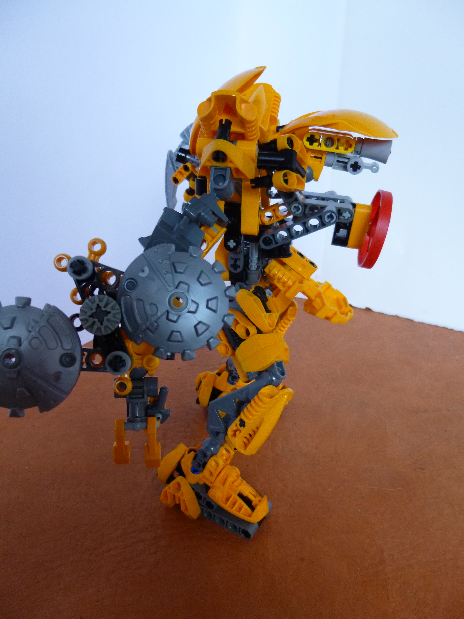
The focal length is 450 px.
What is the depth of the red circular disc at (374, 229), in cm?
22.8
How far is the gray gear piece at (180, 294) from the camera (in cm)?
14.4
